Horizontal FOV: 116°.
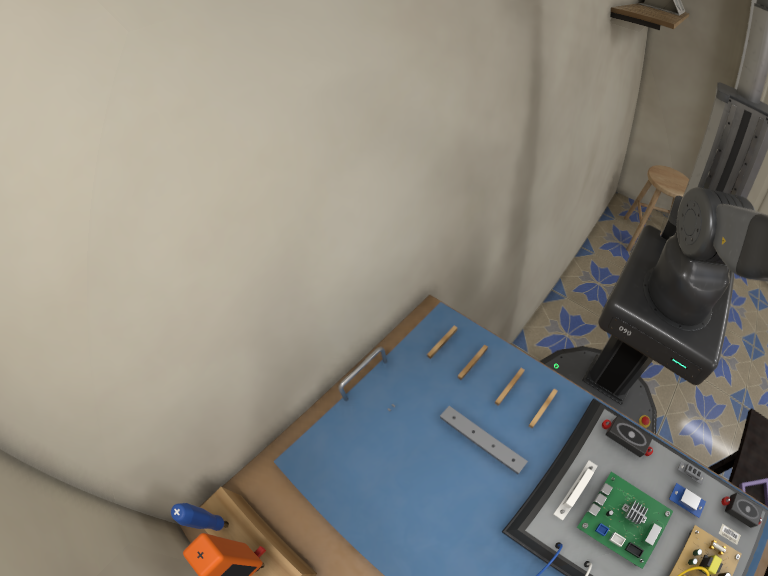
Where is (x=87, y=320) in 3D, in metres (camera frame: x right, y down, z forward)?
(-0.291, 0.032, 0.291)

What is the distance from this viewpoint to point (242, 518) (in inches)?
18.26

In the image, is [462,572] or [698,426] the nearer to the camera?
[462,572]

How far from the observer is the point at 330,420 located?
0.62 metres

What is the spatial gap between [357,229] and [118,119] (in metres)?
0.35

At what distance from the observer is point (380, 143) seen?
0.48m

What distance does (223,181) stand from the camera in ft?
1.14

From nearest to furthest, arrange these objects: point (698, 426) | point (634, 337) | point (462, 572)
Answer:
point (462, 572) < point (634, 337) < point (698, 426)

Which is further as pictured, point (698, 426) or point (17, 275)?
point (698, 426)

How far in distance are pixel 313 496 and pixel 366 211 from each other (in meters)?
0.45

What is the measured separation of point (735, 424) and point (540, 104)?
65.51 inches

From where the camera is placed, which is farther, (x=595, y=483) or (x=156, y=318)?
(x=595, y=483)

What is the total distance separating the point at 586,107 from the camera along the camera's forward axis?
1044mm

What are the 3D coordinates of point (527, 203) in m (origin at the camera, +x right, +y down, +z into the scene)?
(0.401, -0.236, 0.988)

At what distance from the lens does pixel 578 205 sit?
1487 mm

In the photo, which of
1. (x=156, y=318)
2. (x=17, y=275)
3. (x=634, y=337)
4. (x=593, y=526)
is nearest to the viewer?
(x=17, y=275)

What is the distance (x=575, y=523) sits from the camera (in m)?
0.42

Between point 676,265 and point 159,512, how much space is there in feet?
3.16

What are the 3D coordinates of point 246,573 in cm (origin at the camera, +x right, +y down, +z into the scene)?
(-16.9, 35.0, 35.1)

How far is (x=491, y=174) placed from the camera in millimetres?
752

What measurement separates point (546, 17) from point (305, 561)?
3.696ft

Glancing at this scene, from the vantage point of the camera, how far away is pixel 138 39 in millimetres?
214

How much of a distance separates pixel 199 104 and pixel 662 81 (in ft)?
7.78
